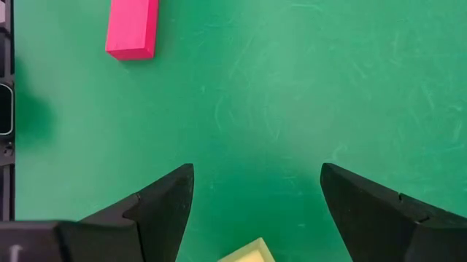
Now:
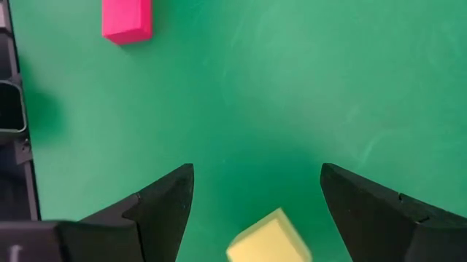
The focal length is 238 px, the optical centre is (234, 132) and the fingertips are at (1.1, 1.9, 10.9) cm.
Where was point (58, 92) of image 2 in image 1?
[52, 98]
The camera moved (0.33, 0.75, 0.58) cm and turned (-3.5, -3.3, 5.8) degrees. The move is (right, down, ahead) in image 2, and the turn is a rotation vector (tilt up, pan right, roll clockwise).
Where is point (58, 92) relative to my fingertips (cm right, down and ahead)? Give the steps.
In image 1: (52, 98)
Lens distortion: small
Without the rotation = (52, 98) rotated by (3.5, 3.3, -5.8) degrees = (68, 102)
Parallax in x = 68 − 58 = 10 px
Pixels from centre = 68 − 234 = -166 px
Depth = (focal length × move right − pixels from centre × move ahead) / parallax = (238 × 0.33 − (-166) × 0.58) / 10 = (78.54 − (-96.28)) / 10 = 174.82 / 10 = 17.5 cm
Right of the camera ≈ -13.1 cm
Down from the camera ≈ -3.0 cm
Offset = (right, down, depth) − fingertips = (-13.1, -3.0, 17.5) − (1.1, 1.9, 10.9) = (-14.2, -4.9, 6.6) cm
Would the fingertips close on that exact spot? no
